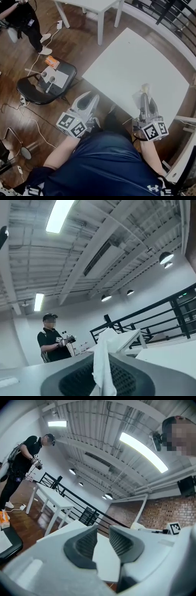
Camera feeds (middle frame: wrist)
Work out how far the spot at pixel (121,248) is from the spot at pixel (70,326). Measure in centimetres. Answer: About 365 cm
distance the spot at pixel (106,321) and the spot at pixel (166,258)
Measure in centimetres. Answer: About 314 cm
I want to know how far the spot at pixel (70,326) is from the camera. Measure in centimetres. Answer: About 398 cm
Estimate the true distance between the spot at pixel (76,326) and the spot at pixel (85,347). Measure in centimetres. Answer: About 103 cm
